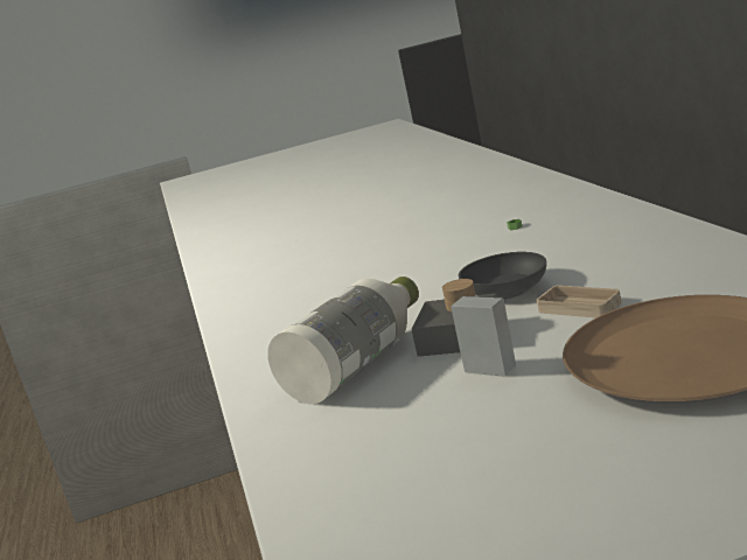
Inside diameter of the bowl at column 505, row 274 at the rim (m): 0.085
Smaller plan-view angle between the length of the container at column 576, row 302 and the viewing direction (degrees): 46
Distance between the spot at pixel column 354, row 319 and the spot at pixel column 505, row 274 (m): 0.230
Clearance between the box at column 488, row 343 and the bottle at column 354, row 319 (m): 0.077
